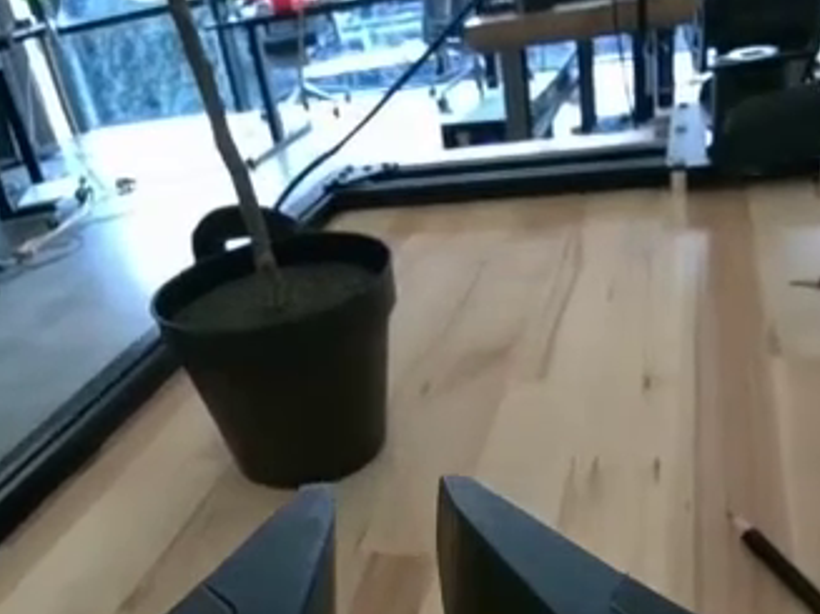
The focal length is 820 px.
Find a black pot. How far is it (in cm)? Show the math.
Position in the image: (282, 367)
Edges: (166, 342), (386, 358)
Size in the image = √((386 - 166)² + (358 - 342)²) = 221 px
Actual size ≈ 10.6 cm
Depth = focal length · actual size / size in the image = 820 · 10.6 / 221 = 39.3 cm
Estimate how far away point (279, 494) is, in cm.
40.9
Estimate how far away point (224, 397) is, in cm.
38.0
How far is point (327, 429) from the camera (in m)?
0.391
